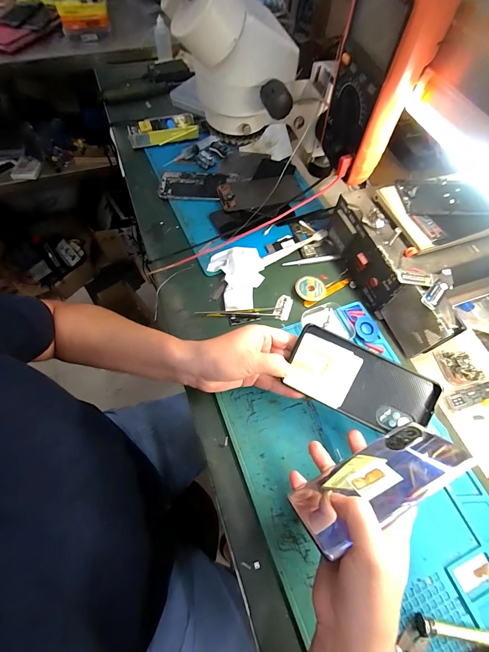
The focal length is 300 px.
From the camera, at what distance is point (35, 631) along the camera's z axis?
8.00 inches

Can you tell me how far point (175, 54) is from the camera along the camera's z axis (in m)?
0.734

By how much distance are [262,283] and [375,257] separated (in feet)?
0.535

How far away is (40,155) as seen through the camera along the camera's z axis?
93.7 centimetres

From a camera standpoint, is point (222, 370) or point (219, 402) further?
point (219, 402)

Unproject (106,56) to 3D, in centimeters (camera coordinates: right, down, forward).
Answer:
(-33.7, -65.6, 72.5)

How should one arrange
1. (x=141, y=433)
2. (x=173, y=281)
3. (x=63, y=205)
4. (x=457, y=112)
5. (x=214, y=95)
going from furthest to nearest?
(x=63, y=205) > (x=141, y=433) > (x=173, y=281) > (x=214, y=95) > (x=457, y=112)

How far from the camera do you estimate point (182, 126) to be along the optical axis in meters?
0.607

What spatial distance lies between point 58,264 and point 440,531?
1434 millimetres

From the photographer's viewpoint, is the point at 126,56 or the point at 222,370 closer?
the point at 222,370

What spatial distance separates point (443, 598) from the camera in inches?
11.69

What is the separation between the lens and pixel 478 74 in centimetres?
26.9

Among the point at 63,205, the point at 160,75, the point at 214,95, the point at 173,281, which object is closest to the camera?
the point at 214,95

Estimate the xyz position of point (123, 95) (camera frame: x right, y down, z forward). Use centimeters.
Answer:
(-27.0, -51.3, 66.2)

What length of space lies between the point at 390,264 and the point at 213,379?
267mm

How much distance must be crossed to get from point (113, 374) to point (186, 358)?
3.087 feet

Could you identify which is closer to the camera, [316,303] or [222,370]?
[222,370]

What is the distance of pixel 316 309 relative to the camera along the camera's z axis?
17.16 inches

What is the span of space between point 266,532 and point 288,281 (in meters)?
0.329

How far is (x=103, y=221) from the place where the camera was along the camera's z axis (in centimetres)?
131.7

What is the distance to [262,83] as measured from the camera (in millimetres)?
357

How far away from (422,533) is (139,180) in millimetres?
694

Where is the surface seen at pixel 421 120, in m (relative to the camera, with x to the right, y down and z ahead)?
(0.193, -0.223, 0.323)
